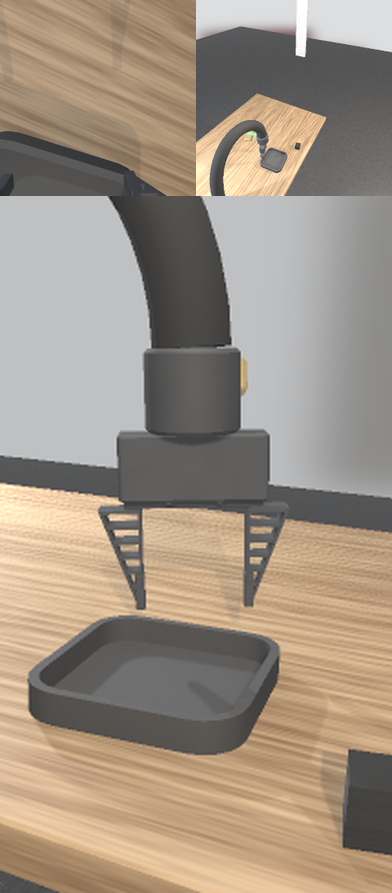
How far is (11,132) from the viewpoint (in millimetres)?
176

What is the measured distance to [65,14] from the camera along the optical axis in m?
0.173

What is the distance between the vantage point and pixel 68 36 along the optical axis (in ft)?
0.574

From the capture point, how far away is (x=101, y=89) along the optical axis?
0.599 ft
